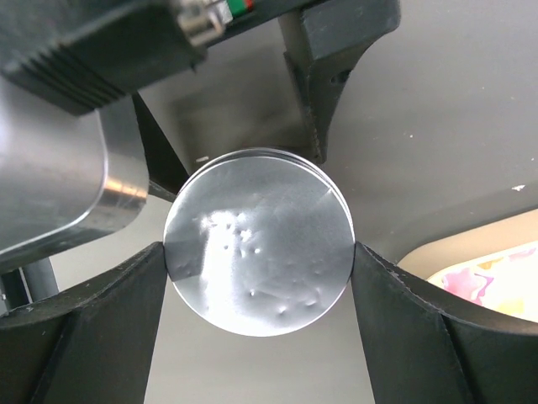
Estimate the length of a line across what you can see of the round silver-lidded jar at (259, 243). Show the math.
Real size ≈ 8.0 cm
Edges: (250, 149), (268, 335)
Apparent size = √((268 - 250)² + (335 - 149)²) = 187 px
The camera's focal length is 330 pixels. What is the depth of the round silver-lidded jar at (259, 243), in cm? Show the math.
Depth = focal length · real size / apparent size = 330 · 8.0 / 187 = 14.1 cm
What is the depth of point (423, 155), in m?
0.18
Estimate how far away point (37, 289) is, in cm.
22.9
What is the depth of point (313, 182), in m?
0.13
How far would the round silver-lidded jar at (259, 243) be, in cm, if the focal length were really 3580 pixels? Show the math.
Depth = focal length · real size / apparent size = 3580 · 8.0 / 187 = 153.2 cm
